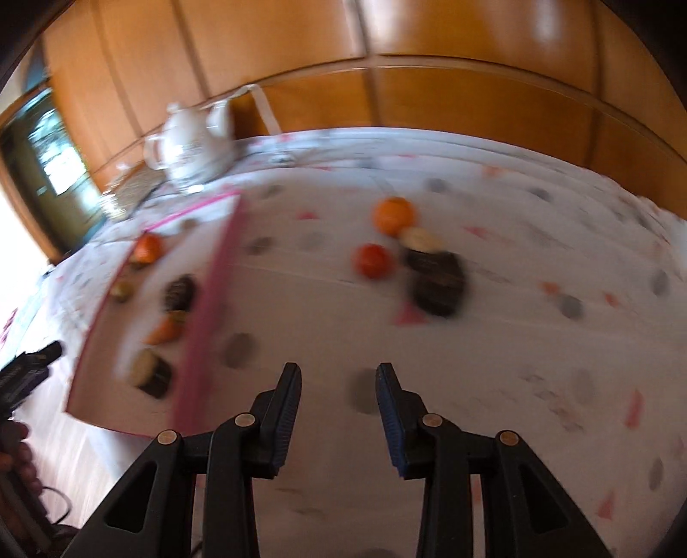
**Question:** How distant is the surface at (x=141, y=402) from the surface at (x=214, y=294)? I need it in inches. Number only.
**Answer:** 4.7

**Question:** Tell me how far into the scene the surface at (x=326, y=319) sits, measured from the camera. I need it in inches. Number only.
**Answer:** 7.7

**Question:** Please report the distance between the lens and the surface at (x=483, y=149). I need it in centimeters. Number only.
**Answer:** 31.3

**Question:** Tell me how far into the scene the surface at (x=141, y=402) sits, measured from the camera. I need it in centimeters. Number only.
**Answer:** 16.6

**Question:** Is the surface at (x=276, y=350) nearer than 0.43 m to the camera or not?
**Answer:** Yes

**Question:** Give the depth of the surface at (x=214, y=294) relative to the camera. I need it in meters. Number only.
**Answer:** 0.211

